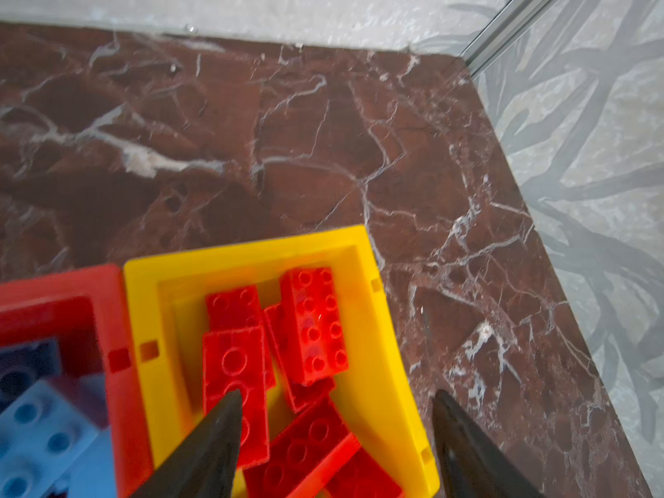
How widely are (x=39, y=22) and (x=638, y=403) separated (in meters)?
0.744

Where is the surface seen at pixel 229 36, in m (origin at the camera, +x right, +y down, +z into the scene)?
(-0.093, -0.181, 0.256)

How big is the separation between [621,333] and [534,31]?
0.410m

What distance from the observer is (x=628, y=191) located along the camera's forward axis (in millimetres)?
344

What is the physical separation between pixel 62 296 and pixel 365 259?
132mm

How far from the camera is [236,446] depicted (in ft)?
0.293

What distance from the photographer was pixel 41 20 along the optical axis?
0.196m

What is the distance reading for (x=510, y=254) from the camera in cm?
34.7

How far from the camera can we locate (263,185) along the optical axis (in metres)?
0.232

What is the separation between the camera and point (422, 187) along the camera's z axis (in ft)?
1.016

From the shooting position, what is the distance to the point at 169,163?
0.205m

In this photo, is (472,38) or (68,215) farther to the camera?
(472,38)

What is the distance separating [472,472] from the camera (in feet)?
0.221

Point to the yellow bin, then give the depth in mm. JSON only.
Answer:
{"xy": [250, 252], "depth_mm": 136}

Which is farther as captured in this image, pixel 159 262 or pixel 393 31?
pixel 393 31

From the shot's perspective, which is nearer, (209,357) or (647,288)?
(209,357)

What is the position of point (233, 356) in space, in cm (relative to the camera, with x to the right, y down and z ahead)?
(-5.3, 5.5, 15.3)

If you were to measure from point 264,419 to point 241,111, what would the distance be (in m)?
0.218
